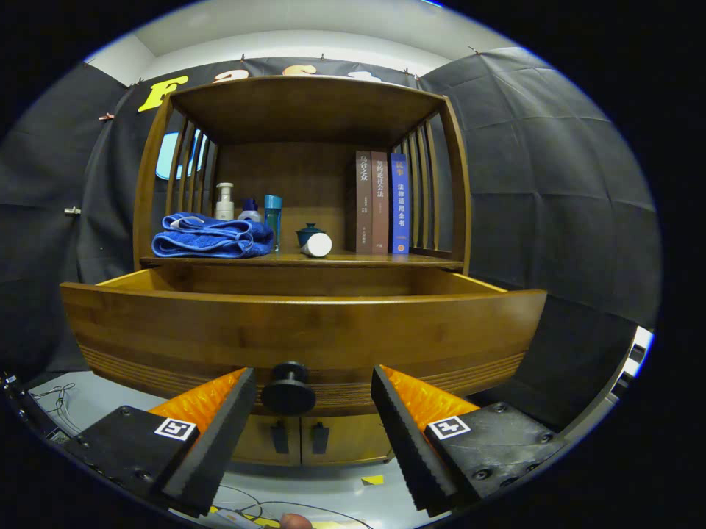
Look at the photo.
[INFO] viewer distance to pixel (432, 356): 181 mm
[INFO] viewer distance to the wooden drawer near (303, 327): 157 mm
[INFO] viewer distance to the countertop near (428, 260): 381 mm
